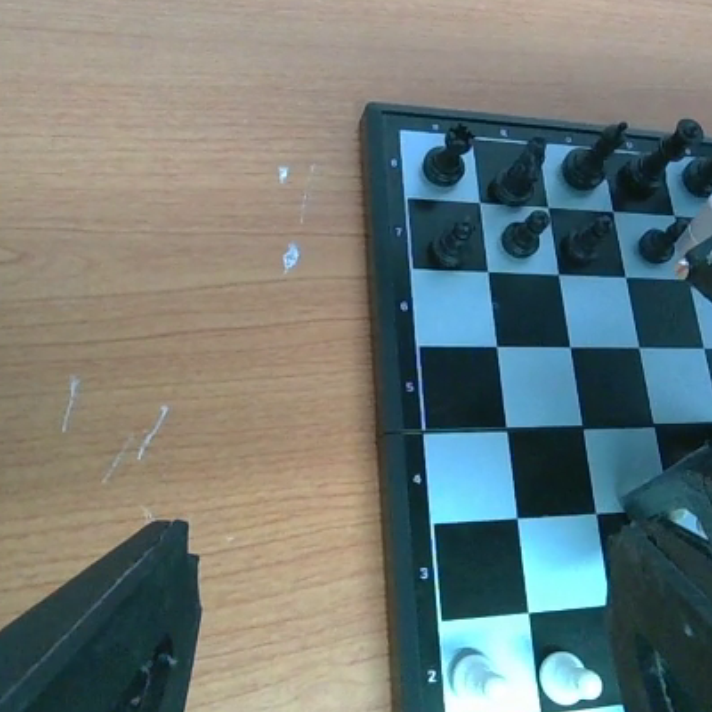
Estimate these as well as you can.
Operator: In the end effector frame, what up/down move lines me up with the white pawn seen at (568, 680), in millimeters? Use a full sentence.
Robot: For the arm to point straight at the white pawn seen at (568, 680), its up/down shift in the gripper's own frame is 133 millimeters down.
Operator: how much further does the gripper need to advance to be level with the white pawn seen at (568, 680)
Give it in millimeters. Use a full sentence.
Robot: The gripper's remaining advance to be level with the white pawn seen at (568, 680) is 85 millimeters.
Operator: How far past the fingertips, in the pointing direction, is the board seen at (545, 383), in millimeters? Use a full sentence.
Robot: The board lies ahead of the gripper tips, along the gripper axis, by 164 millimeters.
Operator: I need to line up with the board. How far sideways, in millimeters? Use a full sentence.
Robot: Measured sideways from the fingers, the position of the board is 55 millimeters right.
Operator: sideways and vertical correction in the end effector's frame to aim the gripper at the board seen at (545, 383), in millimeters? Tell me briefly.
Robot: The gripper should go 55 millimeters right and 67 millimeters down.
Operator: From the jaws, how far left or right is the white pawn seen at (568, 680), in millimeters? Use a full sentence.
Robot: Compared with the fingertips, the white pawn seen at (568, 680) sits off to the side by 55 millimeters right.
